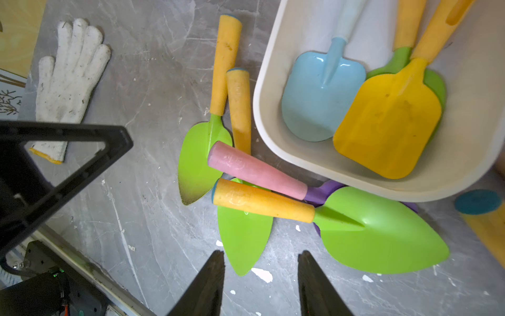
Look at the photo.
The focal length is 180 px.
How far should the end effector advance along its axis to be level with the storage box seen at (269, 109), in centimetres?

Approximately 11.1 cm.

How far are the tips of the gripper jaws from the green shovel seen at (342, 221), in centimetres?

That's about 12.2 cm.

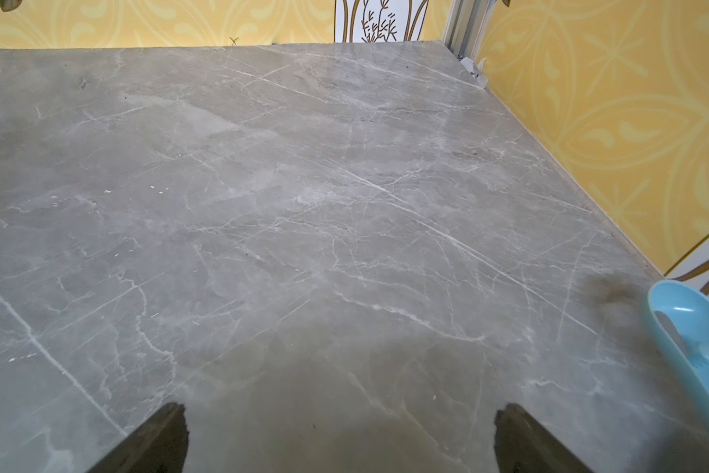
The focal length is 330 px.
How far should the end effector advance along its axis to be level with the light blue scoop seen at (706, 369), in centimetres?

Approximately 4.9 cm.

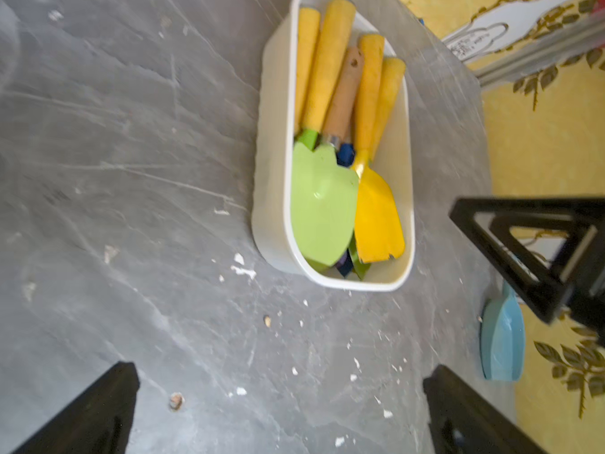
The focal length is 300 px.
How far should the end effector advance along its axis to be level with the white storage box seen at (263, 137), in centimetres?

Approximately 19.6 cm.

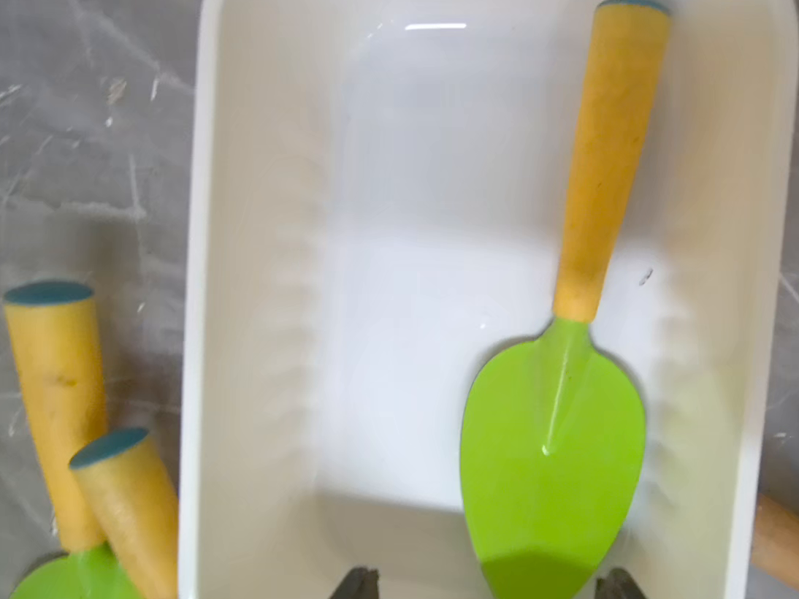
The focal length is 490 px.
How far should the end effector advance along its axis to be level with the yellow handle seen at (610, 159), in centimetres?

Approximately 10.7 cm.

